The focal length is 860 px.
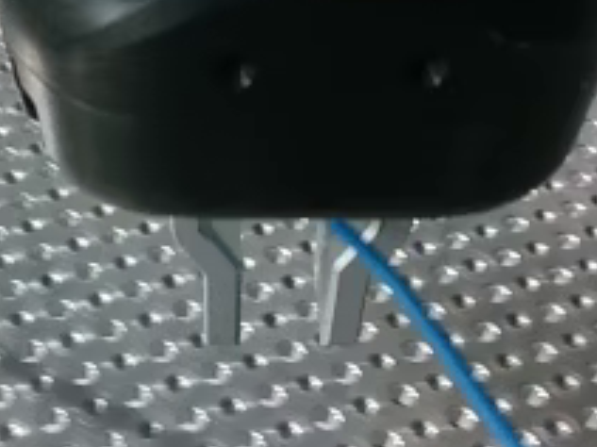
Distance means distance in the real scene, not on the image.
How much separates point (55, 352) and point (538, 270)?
0.184 meters

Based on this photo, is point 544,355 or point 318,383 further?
point 544,355

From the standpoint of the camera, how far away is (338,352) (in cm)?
29.9

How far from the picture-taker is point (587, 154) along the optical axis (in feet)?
1.293

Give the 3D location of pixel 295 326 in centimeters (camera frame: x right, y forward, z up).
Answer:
(-0.1, 30.4, -3.7)

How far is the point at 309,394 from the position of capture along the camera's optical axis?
28.5 cm

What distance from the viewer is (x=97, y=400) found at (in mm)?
273

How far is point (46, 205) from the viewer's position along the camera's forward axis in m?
0.328

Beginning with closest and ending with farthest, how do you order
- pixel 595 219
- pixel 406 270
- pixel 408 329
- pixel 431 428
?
pixel 431 428 → pixel 408 329 → pixel 406 270 → pixel 595 219

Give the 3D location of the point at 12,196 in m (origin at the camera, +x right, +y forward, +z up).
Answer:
(-0.112, 0.329, 0.011)

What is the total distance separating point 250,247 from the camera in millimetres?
328

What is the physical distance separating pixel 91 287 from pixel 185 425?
2.57 inches

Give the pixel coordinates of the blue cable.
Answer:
[482,403]

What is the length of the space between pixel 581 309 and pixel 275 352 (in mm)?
116

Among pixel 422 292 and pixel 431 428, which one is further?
pixel 422 292

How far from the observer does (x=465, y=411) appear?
0.289 meters

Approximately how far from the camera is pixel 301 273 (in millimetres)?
322
